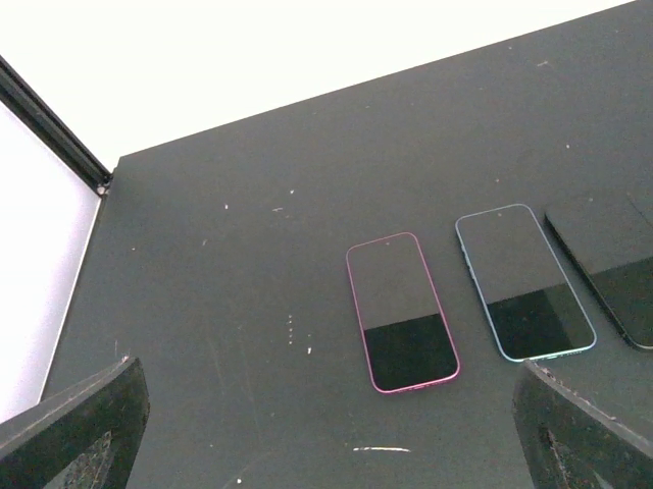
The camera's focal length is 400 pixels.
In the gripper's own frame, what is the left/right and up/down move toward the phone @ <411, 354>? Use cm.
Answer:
6.6 centimeters right, 15.1 centimeters down
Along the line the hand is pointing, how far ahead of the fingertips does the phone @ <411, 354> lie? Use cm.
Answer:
19.0 centimeters
